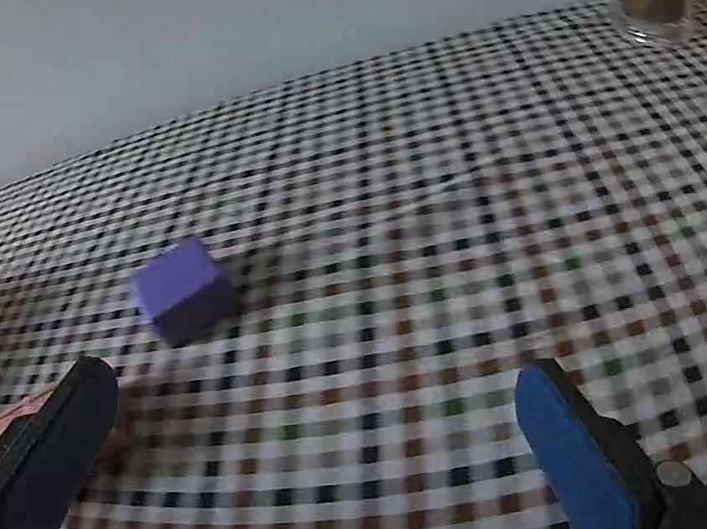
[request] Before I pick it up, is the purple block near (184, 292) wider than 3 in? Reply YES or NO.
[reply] NO
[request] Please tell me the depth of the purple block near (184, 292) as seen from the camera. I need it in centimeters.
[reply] Roughly 20.3 cm
